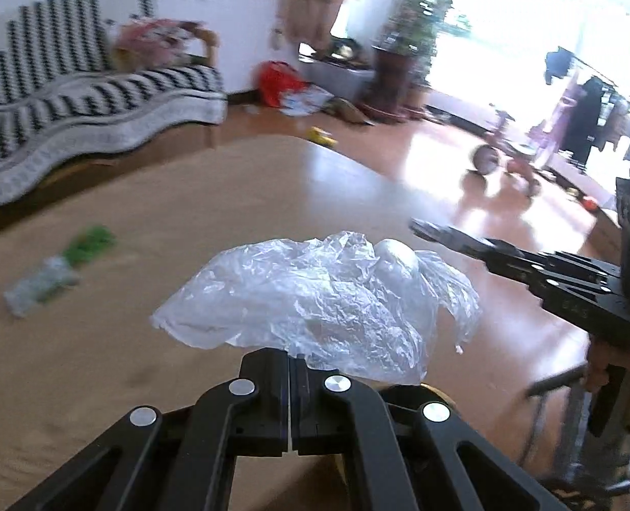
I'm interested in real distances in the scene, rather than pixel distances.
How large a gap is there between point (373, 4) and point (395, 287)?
3.13m

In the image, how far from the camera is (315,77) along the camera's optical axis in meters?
2.58

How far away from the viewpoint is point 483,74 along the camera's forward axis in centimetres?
248.1

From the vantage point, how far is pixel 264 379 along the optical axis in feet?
0.28

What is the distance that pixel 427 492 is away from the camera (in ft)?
0.17

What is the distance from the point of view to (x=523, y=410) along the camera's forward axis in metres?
0.32

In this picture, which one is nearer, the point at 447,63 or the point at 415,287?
the point at 415,287

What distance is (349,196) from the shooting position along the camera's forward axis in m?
0.57

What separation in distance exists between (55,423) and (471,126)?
3.79 m

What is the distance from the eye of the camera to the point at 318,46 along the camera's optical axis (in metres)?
2.21

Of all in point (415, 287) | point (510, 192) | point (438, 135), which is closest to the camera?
point (415, 287)

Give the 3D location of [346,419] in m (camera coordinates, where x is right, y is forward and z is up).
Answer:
(0.009, 0.071, -0.041)

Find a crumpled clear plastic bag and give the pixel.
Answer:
(317, 304)

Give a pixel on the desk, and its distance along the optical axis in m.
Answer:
[27, 375], 0.215 m

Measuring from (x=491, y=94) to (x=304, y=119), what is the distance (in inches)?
81.56

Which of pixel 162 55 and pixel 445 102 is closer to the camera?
pixel 162 55

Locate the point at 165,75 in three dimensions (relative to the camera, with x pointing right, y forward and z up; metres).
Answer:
(-0.544, 0.938, 0.678)

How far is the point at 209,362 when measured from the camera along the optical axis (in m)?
0.30

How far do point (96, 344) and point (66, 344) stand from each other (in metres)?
0.04
